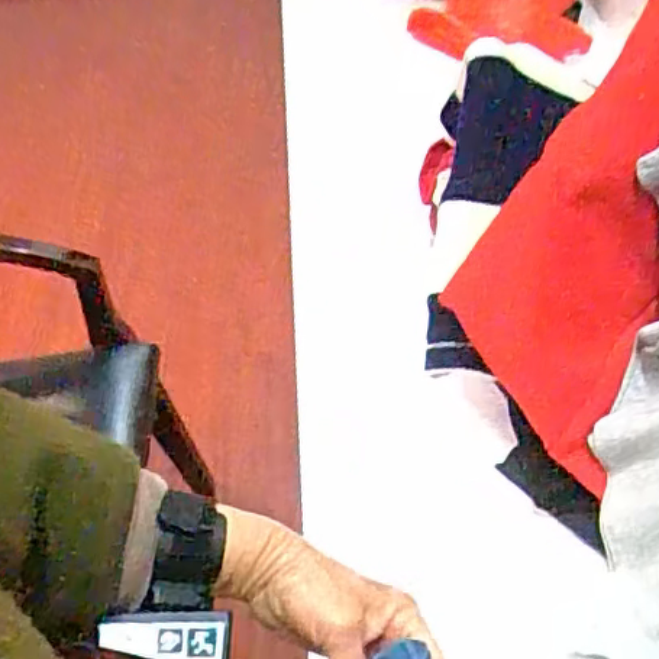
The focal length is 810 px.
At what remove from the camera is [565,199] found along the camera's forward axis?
0.570 metres

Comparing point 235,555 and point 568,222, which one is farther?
point 568,222

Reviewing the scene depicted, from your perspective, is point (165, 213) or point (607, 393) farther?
point (165, 213)

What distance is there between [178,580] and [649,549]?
0.985ft

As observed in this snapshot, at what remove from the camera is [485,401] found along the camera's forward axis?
2.068 feet

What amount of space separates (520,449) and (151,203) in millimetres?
454

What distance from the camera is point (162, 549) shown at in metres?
0.421

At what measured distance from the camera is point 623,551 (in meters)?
0.534

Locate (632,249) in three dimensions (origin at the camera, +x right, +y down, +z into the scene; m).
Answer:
(0.210, -0.055, 0.558)

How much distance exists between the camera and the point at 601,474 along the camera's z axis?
555 mm

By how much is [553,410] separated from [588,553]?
0.353 ft

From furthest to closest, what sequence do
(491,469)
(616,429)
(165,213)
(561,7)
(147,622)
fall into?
(561,7), (165,213), (491,469), (616,429), (147,622)

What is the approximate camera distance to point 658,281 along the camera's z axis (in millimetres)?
552

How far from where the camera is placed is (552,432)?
577mm

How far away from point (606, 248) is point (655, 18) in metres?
0.150

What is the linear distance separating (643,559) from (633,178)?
0.837ft

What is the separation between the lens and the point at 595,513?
56.2 centimetres

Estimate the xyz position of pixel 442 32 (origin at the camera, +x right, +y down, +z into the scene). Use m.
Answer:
(0.173, -0.446, 1.269)

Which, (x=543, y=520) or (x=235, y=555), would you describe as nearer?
(x=235, y=555)

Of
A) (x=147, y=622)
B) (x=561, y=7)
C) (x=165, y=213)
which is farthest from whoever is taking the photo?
(x=561, y=7)

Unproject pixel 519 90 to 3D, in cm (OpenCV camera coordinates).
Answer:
(17.2, -21.4, 74.5)

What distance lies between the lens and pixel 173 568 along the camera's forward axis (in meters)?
0.425

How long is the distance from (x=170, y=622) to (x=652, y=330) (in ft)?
1.188
